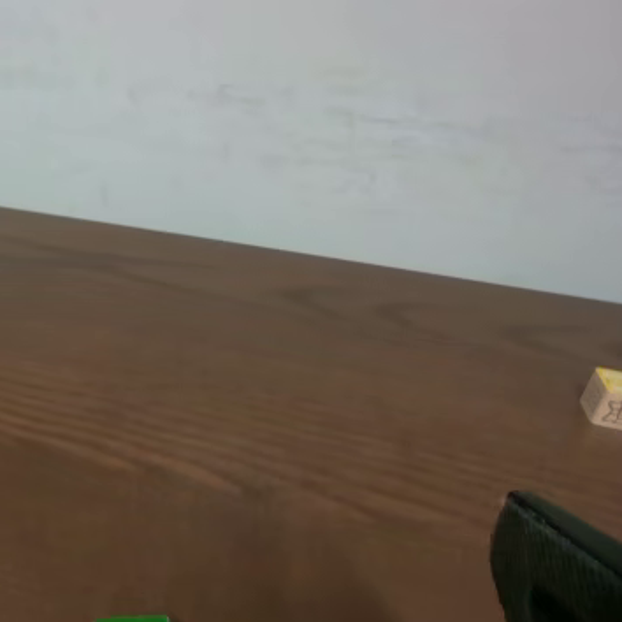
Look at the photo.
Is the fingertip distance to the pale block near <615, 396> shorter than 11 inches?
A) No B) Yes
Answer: A
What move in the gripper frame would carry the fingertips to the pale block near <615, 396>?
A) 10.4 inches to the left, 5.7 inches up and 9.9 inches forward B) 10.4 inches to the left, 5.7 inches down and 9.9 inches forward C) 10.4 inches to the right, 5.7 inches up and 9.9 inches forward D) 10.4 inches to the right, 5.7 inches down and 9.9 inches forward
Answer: D
